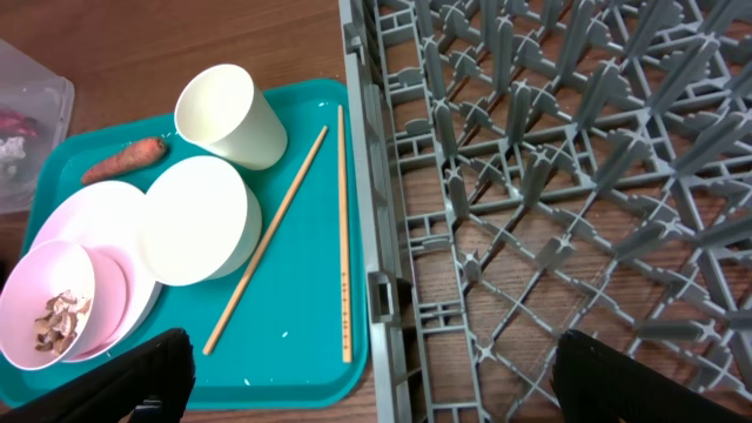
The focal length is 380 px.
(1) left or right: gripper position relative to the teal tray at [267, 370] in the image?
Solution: right
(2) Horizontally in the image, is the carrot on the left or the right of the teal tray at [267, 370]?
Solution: left
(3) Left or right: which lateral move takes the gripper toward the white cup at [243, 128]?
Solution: left
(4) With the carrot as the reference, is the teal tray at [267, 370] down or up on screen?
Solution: down
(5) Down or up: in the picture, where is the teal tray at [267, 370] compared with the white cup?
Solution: down
